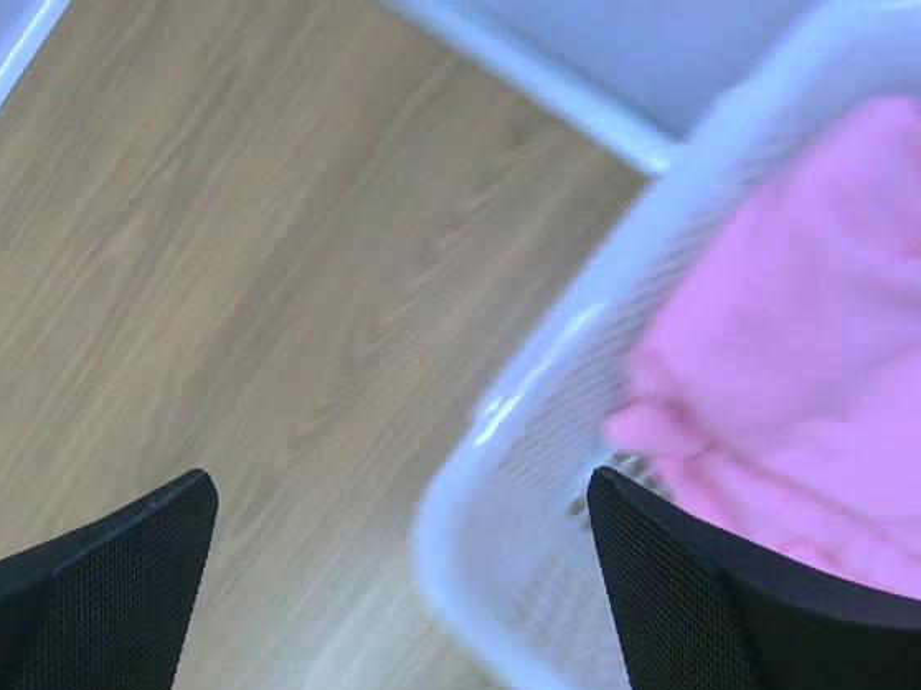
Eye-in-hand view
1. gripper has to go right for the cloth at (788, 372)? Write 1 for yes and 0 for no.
1
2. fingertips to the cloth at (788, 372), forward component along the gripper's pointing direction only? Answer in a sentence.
Looking down the gripper's axis, the fingertips are behind the cloth at (788, 372) by 8.1 cm.
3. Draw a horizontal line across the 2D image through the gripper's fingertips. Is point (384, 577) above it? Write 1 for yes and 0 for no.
0.
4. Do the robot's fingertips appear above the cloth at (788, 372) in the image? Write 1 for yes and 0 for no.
0.
